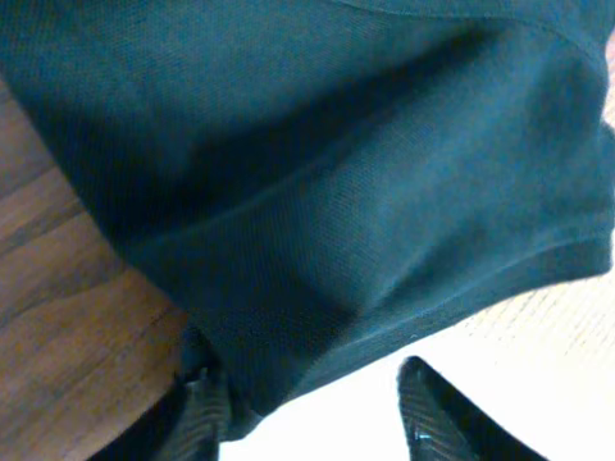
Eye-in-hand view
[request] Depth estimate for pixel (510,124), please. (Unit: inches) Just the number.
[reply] 5.6
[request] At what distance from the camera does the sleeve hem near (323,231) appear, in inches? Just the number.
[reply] 4.2
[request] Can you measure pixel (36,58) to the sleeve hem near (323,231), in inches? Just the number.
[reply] 3.1
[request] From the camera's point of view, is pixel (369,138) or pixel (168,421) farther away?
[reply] pixel (369,138)
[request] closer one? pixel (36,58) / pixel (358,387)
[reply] pixel (36,58)
